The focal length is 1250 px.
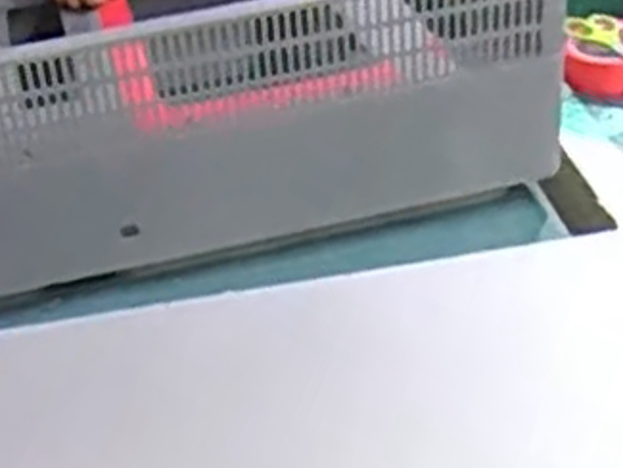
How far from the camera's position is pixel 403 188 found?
102.9cm

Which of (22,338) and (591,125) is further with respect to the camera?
(591,125)

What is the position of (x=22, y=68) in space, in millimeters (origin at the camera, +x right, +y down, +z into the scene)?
(-209, -120, 891)

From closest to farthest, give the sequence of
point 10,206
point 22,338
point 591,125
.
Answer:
point 22,338
point 10,206
point 591,125

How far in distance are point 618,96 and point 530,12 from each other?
0.784ft

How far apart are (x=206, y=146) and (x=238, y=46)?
83 mm

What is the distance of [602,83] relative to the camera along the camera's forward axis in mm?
1184

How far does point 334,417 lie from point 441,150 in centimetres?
66.1

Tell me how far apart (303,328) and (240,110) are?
0.589 meters

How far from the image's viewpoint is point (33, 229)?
0.948 meters

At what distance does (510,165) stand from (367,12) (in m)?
0.182

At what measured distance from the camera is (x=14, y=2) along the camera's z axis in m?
1.121

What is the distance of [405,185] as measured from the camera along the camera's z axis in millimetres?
1028

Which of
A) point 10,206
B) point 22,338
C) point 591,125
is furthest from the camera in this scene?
point 591,125

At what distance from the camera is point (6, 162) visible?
2.998 feet

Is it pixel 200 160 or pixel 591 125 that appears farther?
pixel 591 125

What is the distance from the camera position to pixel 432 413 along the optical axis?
1.230 ft

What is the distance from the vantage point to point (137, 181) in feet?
3.146

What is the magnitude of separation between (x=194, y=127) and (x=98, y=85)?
0.083 m

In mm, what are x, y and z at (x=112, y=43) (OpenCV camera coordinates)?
(-146, -140, 907)

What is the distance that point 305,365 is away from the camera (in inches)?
15.04

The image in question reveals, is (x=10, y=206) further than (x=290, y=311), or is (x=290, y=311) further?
(x=10, y=206)

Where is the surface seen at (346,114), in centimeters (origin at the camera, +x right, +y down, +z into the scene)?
(2.7, -9.4, 98.6)
